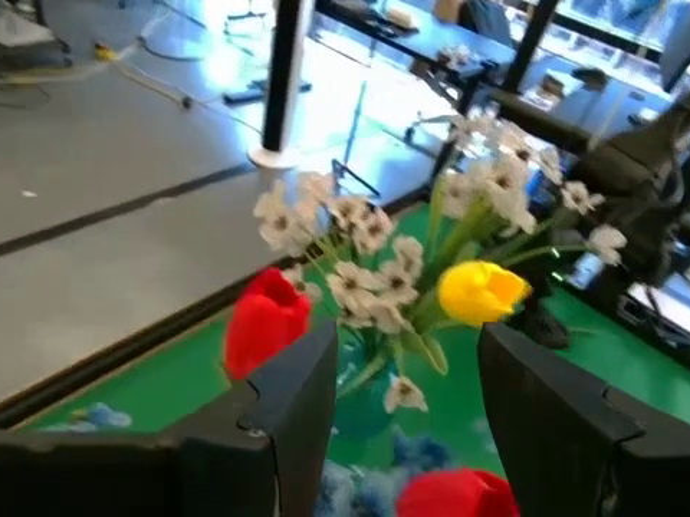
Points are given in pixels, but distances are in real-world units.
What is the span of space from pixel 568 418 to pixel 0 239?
7.040ft

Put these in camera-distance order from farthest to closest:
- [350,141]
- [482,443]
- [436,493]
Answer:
1. [350,141]
2. [482,443]
3. [436,493]

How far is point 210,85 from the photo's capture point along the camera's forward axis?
10.326ft

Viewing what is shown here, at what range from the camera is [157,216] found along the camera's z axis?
2.035 m

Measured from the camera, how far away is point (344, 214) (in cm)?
29.3

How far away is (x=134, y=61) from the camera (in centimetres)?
318.8

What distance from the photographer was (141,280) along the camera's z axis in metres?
1.741

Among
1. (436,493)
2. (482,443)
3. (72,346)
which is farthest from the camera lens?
(72,346)

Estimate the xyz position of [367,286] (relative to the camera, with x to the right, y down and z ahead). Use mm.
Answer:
(14, 18, 301)

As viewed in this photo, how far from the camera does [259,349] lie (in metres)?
0.179

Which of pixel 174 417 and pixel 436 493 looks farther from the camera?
pixel 174 417

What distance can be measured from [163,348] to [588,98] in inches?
44.54

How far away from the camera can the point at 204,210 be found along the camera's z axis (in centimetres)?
214.1

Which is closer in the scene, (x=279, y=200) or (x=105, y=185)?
(x=279, y=200)

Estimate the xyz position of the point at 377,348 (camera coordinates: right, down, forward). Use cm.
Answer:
(2.3, 6.4, 33.3)

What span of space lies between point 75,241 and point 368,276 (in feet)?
6.083

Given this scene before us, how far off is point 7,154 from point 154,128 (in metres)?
0.706

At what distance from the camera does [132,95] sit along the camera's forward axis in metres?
2.815

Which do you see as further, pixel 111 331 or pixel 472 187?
pixel 111 331

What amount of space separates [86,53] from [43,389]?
3.349 meters

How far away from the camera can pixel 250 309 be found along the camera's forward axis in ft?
0.580

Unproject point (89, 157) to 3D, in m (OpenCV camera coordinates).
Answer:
(-1.232, -0.490, 2.257)

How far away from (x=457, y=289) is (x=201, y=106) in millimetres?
2978
